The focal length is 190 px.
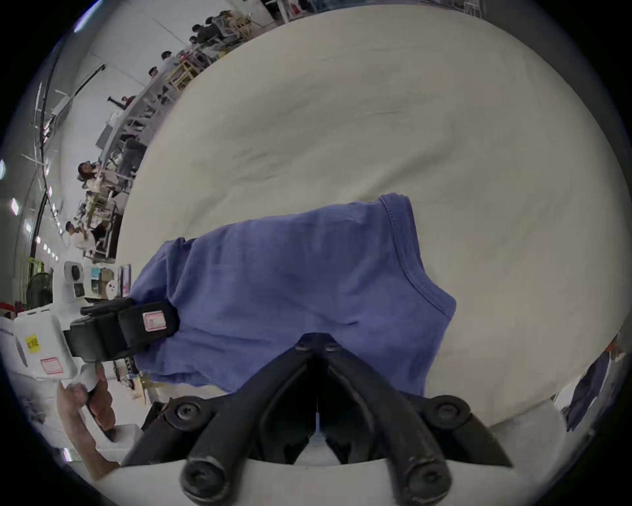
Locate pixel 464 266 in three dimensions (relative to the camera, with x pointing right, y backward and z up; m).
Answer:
(0.127, -0.127, -0.012)

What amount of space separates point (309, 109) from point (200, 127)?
1.073ft

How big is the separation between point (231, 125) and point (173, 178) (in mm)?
198

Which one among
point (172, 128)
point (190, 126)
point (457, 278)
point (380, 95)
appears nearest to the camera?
point (457, 278)

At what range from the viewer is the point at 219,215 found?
0.241 metres

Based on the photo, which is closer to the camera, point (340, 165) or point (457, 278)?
point (457, 278)

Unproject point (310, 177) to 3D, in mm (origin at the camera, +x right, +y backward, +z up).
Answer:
(-6, -196, 83)

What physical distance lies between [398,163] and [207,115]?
0.494 m

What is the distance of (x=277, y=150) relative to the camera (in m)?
0.222

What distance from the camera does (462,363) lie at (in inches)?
4.49

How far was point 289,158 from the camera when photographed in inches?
8.33

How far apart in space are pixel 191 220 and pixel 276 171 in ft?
0.580

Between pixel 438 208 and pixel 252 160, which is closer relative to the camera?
pixel 438 208

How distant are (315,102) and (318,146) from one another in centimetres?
9.7

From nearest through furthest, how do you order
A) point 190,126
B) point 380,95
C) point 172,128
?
point 380,95, point 190,126, point 172,128

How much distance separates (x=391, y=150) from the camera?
0.168m

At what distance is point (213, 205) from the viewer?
0.251 m

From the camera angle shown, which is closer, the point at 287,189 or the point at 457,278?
the point at 457,278

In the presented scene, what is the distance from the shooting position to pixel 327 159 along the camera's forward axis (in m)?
0.192

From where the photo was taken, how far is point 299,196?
19.7 cm

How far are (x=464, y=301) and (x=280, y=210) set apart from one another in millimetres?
205

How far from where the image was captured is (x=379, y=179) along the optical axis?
0.551 feet

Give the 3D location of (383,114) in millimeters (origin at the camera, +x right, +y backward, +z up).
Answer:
(82, -178, 168)
